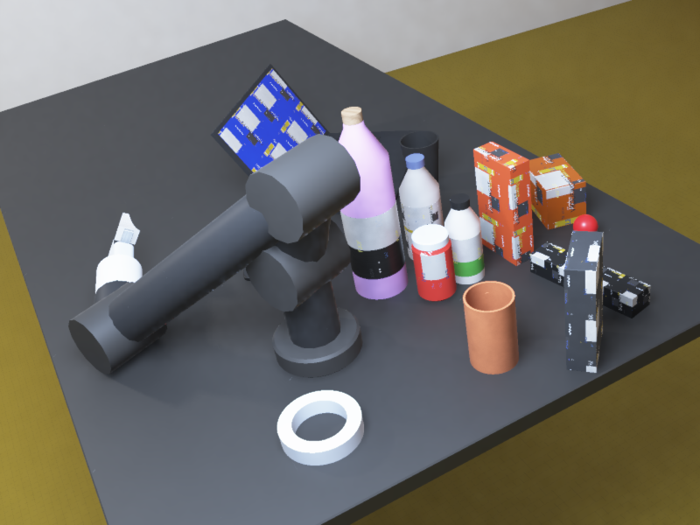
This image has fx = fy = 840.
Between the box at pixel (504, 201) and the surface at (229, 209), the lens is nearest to the surface at (229, 209).
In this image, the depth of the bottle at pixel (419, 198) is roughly 4.4 feet.
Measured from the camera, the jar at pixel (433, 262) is 4.2 feet away.
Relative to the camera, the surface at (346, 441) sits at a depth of 3.6 feet.
